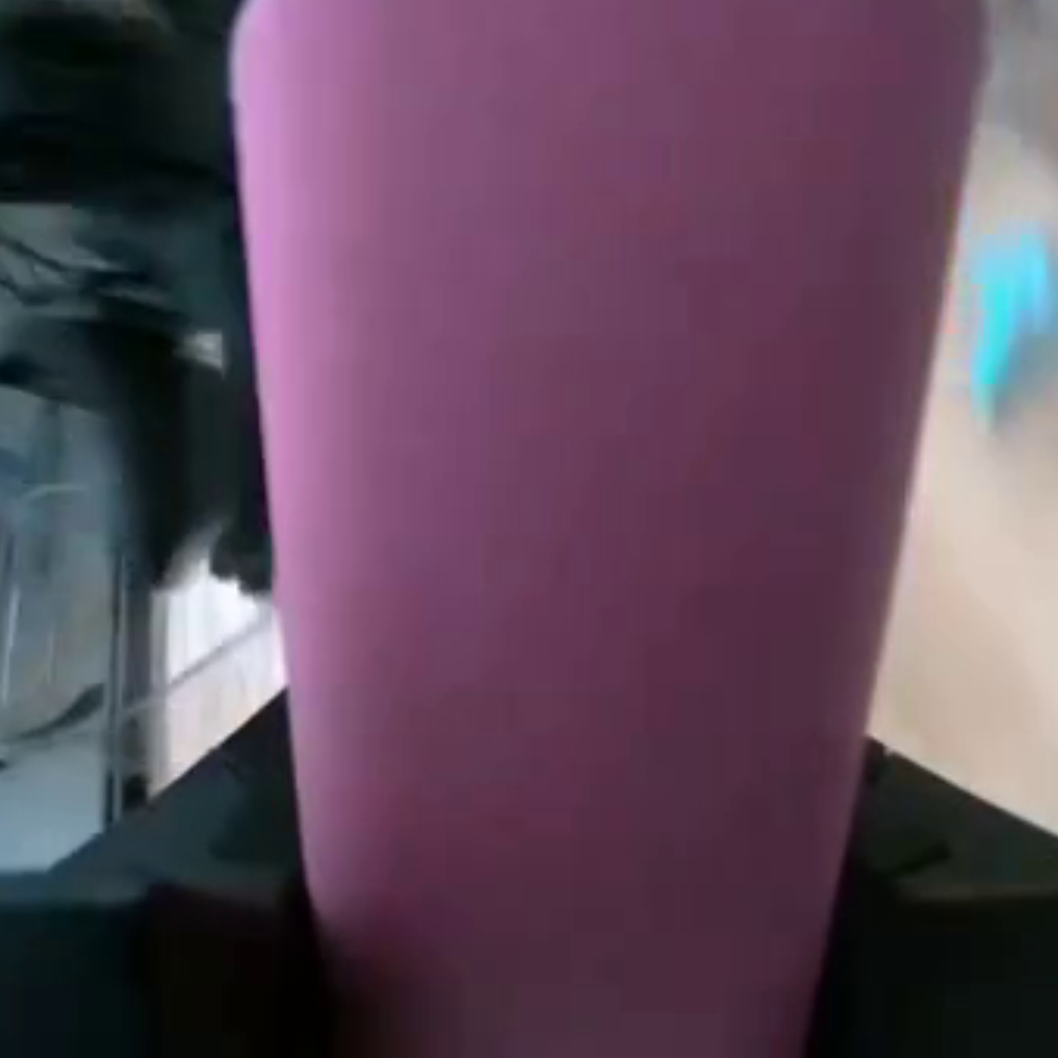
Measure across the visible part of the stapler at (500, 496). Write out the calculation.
True size ≈ 3.4 cm
Opposite edges: (273, 496), (906, 496)
Size in the image = 906 - 273 = 633 px
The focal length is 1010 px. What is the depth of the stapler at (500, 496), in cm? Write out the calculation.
Depth = focal length · true size / size in the image = 1010 · 3.4 / 633 = 5.4 cm
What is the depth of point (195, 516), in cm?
26.7
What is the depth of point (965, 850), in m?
0.06
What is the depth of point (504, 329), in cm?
4.6
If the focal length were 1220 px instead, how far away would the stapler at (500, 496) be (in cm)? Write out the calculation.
Depth = focal length · true size / size in the image = 1220 · 3.4 / 633 = 6.6 cm
